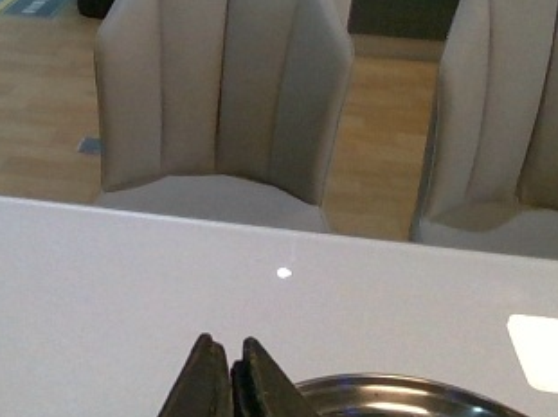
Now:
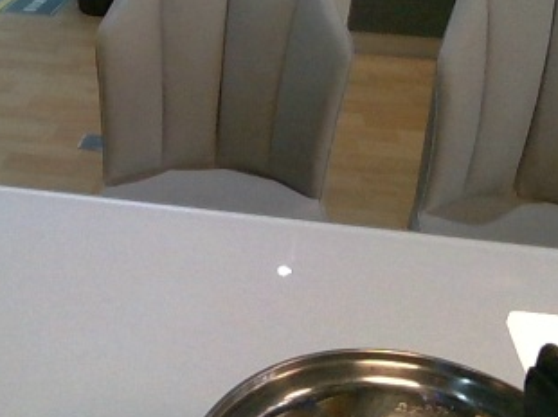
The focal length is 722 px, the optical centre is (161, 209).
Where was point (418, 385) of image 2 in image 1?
[426, 412]
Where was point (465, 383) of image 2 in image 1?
[477, 412]
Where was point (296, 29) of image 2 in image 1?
[296, 34]
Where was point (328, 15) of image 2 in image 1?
[329, 19]
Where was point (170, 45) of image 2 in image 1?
[169, 50]
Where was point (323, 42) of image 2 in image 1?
[323, 47]
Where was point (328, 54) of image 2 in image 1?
[329, 60]
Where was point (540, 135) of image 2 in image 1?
[543, 141]
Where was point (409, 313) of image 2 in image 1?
[412, 328]
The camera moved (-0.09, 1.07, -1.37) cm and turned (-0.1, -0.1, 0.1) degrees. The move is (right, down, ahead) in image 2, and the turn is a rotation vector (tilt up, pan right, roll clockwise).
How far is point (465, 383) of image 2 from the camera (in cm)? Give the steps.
In image 1: (477, 412)
Lens distortion: small
Corrected for the turn = (477, 412) rotated by (0.1, 0.1, -0.1) degrees = (479, 410)
Disparity in y = 410 - 383 = 27 px
Pixels from centre = 410 - 209 = 201 px
Depth = (focal length × move down - pixels from centre × move ahead) / disparity = (722 × 1.07 - 201 × (-1.37)) / 27 = (772.54 - (-275.37)) / 27 = 1047.91 / 27 = 38.8 cm
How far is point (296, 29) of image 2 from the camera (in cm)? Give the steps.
In image 1: (296, 34)
Lens distortion: small
Corrected for the turn = (296, 34) rotated by (0.1, 0.1, -0.1) degrees = (297, 32)
Disparity in y = 32 - 29 = 3 px, too small to triangulate
Estimated depth ≈ 133.9 cm
